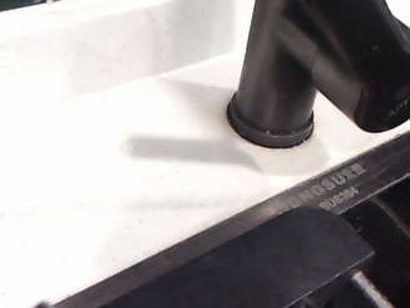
the desk at pixel <7, 157> camera depth (meters): 0.27
point <42, 213> camera range (meters): 0.25
point <390, 154> distance from viewpoint (meters): 0.30
point <382, 142> depth (meters): 0.31
sensor-to-point <190, 114> distance (meters): 0.31
point <274, 272> camera distance (meters): 0.24
point <2, 55> camera depth (meters): 0.26
distance from camera to point <157, 272> (meters): 0.23
